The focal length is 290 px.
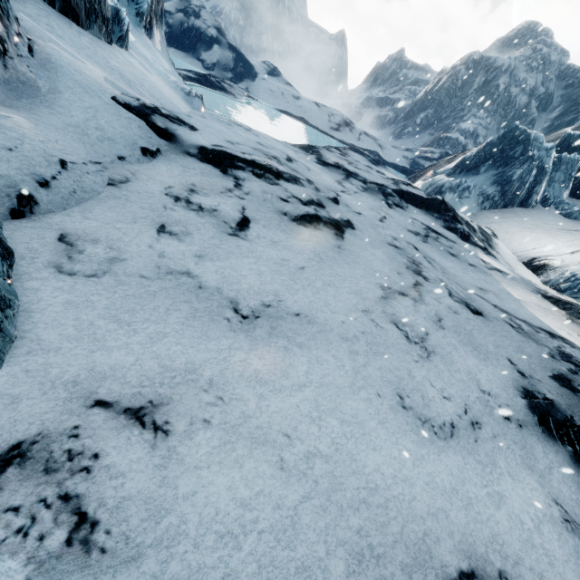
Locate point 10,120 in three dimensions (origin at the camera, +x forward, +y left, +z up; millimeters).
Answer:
(4285, 4131, 2497)

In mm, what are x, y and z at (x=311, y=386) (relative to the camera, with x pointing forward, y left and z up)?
(3414, -251, -1136)

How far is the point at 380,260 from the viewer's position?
7.68 meters

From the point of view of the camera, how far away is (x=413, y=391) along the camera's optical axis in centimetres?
399

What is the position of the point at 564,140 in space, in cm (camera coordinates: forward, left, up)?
(2620, -2477, 1347)

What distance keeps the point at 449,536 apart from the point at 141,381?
3136mm

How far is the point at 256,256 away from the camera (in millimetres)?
5062

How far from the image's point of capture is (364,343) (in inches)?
174

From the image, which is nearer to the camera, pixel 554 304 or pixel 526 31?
pixel 554 304

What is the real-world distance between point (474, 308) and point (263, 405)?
20.5 feet

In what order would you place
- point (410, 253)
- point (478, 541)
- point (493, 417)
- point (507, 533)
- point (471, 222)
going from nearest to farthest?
point (478, 541) → point (507, 533) → point (493, 417) → point (410, 253) → point (471, 222)

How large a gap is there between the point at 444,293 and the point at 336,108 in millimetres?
80327

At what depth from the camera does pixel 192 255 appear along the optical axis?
14.2 feet

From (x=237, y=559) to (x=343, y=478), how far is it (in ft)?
3.81

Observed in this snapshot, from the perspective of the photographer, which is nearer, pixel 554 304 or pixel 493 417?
pixel 493 417

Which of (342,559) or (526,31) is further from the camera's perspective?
(526,31)

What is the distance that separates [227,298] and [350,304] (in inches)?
89.4

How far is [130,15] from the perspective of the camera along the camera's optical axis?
12.9 metres

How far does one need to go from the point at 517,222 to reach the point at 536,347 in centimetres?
1897

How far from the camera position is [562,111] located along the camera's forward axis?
2188 inches

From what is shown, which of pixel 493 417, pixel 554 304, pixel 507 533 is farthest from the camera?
pixel 554 304

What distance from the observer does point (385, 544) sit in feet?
7.77

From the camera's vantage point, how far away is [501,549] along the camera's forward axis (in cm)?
274
